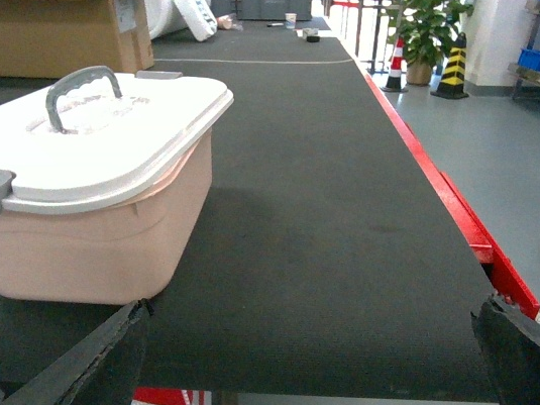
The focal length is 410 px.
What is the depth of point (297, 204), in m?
0.61
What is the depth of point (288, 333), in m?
0.40
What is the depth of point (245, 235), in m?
0.53
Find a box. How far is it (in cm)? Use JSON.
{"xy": [77, 235], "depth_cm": 34.4}
